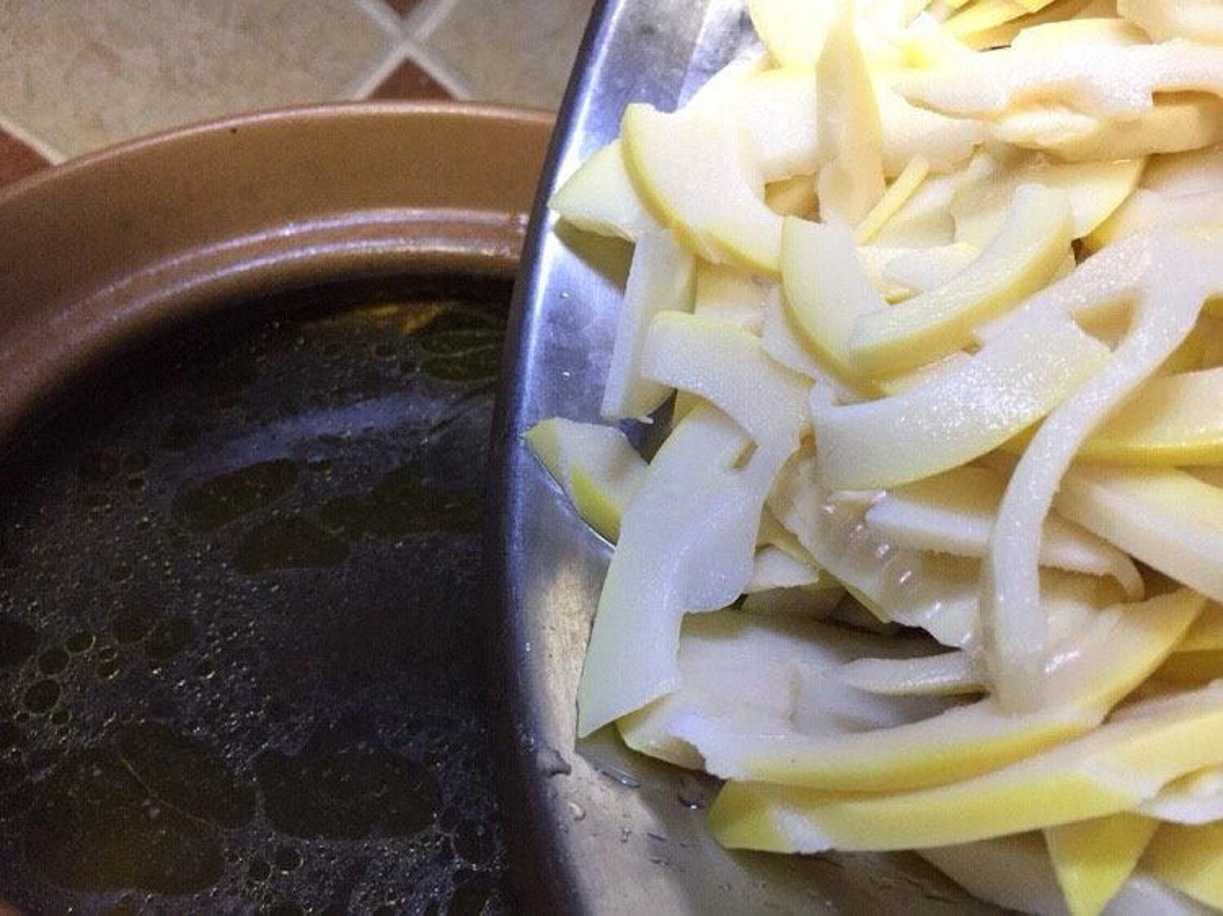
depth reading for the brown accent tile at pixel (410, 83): 21.9 inches
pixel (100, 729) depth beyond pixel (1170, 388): 3.7 inches
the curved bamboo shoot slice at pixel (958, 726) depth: 12.4 inches
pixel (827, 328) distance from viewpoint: 13.2 inches
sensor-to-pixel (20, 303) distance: 17.9 inches
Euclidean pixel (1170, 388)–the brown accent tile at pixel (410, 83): 12.1 inches
